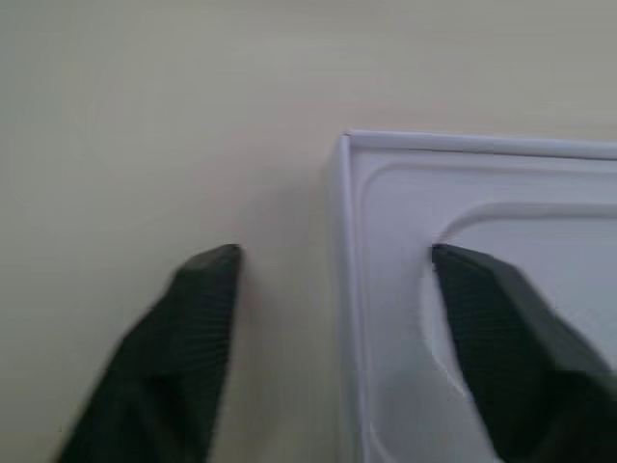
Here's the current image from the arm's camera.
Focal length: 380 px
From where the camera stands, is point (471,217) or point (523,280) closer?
point (523,280)

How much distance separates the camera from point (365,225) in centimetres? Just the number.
9.8

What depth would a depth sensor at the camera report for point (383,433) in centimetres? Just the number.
8.7

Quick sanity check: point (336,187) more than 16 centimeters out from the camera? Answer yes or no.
no

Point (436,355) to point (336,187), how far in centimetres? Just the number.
4.9

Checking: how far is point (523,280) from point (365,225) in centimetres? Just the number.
3.8

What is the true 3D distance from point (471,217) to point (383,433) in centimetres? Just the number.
6.3

